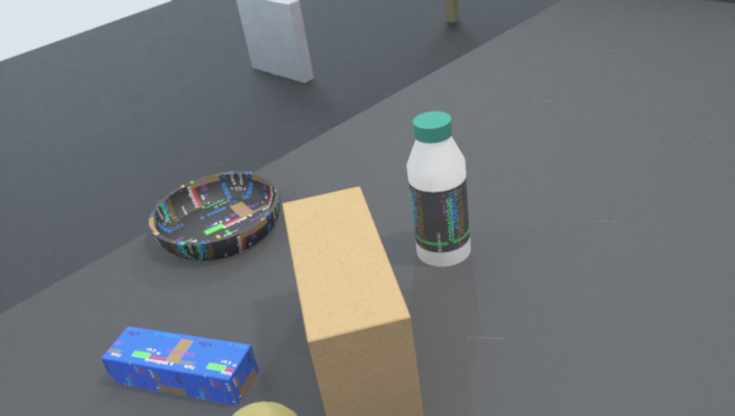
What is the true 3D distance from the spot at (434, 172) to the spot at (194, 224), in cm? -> 28.0
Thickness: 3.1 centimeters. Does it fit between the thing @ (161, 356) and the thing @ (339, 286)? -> yes
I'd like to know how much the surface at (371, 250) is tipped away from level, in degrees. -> 0
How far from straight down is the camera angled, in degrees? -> 57
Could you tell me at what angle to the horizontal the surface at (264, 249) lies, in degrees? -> 0
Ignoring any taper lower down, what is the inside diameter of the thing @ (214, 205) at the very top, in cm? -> 12.0
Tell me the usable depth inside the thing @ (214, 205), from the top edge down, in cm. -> 2.5
